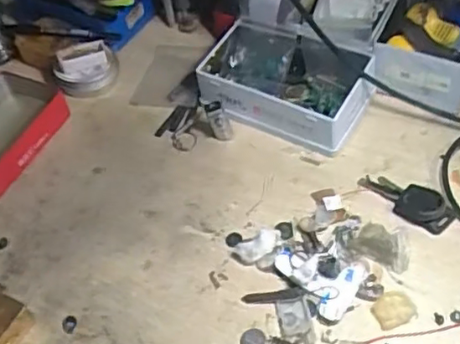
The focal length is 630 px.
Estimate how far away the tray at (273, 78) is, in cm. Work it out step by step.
Edges: (206, 54), (362, 113)
True size: about 16.9 cm
Apparent size = sqrt((362 - 206)^2 + (113 - 54)^2) = 167 px
Depth = focal length * true size / apparent size = 630 * 16.9 / 167 = 63.8 cm
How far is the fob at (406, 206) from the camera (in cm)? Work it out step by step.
Edges: (362, 177), (451, 223)
True size: about 8.9 cm
Apparent size = sqrt((451 - 362)^2 + (223 - 177)^2) = 100 px
Depth = focal length * true size / apparent size = 630 * 8.9 / 100 = 56.1 cm
